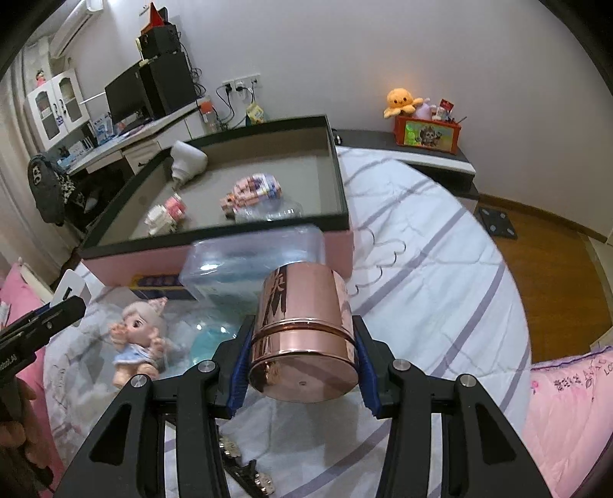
[request] Is the 20 mm finger gap too small to fit the rose-gold tin at 303,350?
[reply] yes
[request] Is the rose-gold tin at 303,350 to the left or right of the small doll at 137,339 in the image?
[reply] right
[request] Relative to where the rose-gold tin at 303,350 is, is the small doll closer to the lens or farther from it?
[reply] farther
